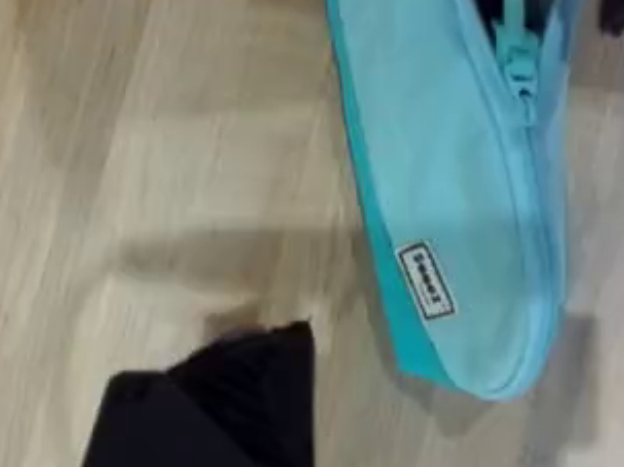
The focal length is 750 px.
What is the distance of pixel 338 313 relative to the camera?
358 mm

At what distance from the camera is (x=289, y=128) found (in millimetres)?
368

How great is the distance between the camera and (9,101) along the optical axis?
370mm

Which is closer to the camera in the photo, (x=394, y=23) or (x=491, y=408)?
(x=394, y=23)

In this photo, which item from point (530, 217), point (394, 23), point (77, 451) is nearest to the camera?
point (530, 217)

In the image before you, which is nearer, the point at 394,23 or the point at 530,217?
the point at 530,217

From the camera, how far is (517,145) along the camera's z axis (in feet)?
0.880

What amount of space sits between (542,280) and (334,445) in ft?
0.455

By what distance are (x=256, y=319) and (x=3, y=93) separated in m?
0.165

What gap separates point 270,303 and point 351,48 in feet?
0.403

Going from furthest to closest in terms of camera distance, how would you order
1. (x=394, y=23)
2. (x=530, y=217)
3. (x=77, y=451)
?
(x=77, y=451)
(x=394, y=23)
(x=530, y=217)

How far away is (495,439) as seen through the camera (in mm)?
352

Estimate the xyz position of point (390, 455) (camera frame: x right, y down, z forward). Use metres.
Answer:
(0.038, 0.106, 0.351)

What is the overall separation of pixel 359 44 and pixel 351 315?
12.4cm

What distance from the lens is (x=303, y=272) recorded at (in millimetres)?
361

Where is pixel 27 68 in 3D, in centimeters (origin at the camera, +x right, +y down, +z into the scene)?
(-13.8, -7.9, 37.1)

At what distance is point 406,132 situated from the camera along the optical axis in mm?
308

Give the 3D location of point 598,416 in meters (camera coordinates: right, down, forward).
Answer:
(0.137, 0.088, 0.353)

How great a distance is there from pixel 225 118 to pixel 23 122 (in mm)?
98

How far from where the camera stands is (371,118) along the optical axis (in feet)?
1.075

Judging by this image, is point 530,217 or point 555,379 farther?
point 555,379

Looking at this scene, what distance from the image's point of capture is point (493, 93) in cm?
27.2

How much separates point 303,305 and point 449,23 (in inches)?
5.76
